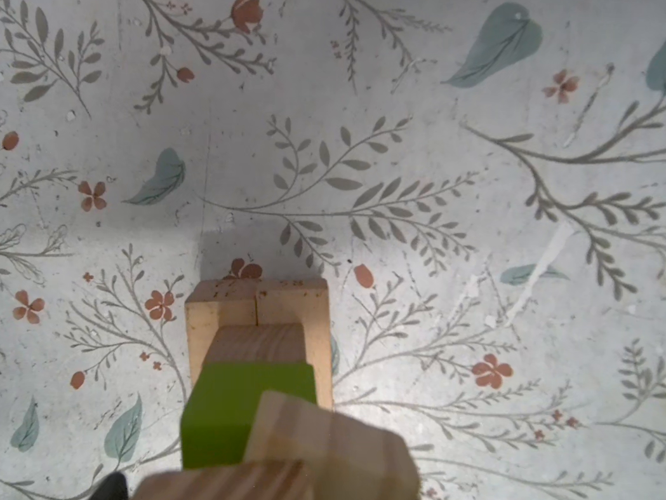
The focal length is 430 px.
[request] How much farther away does the point at (531, 347) sit than the point at (41, 229) (cm)?
[reply] 2.8 cm
[request] Let me check the distance from the point at (320, 178) to the point at (346, 390). (in cm)
[reply] 8.2 cm
[request] is the point at (346, 390) closer than 9 cm to the camera
[reply] no
[request] Would you say the point at (517, 316) lies more than 30 cm from where the camera is?
[reply] no
[request] In this image, is the point at (320, 178) over 7 cm away from the camera?
[reply] yes
